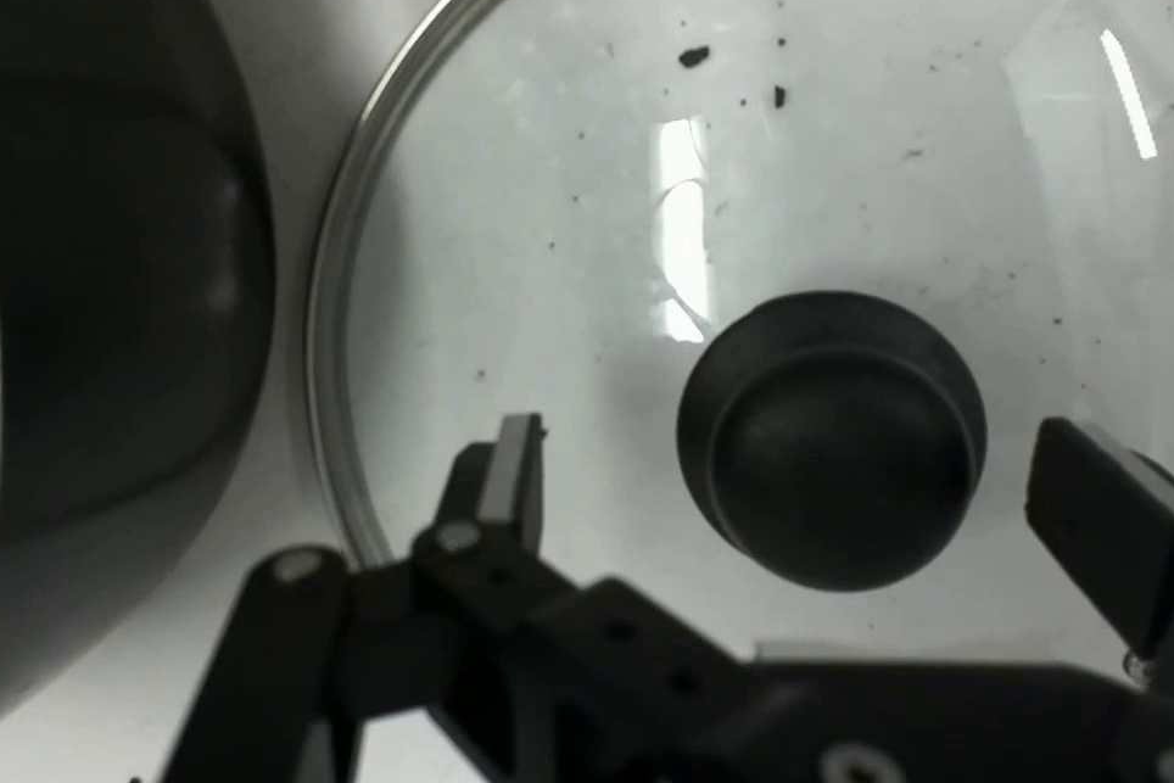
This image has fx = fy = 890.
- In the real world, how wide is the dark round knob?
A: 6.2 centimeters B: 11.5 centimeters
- A: 6.2 centimeters
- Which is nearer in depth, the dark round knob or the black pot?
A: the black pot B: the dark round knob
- A: the black pot
